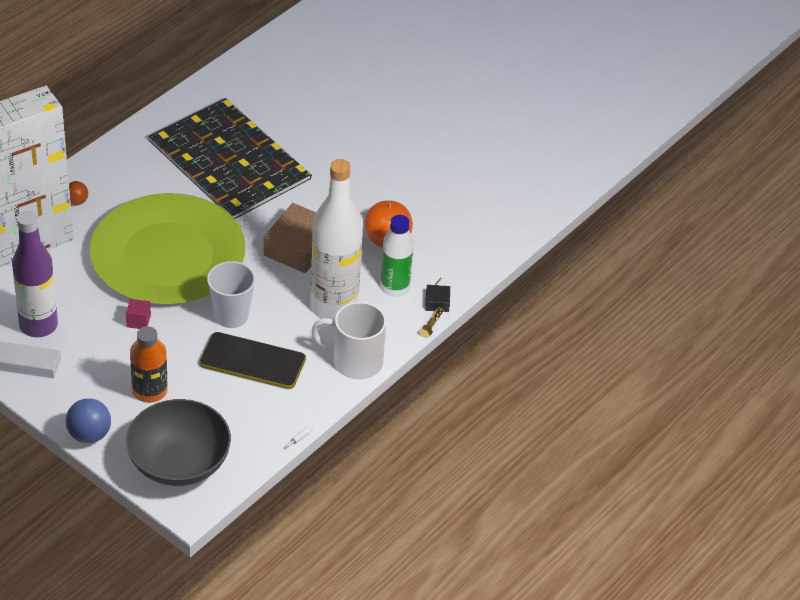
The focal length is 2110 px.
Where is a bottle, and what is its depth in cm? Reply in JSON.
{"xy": [336, 247], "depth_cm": 319.1}
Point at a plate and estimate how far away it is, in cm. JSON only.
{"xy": [164, 247], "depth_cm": 340.0}
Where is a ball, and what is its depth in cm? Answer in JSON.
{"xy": [78, 193], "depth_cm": 343.2}
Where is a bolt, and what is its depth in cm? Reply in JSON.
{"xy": [430, 323], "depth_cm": 330.2}
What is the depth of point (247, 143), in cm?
356.7
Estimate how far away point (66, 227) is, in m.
3.38
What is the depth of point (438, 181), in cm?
354.4
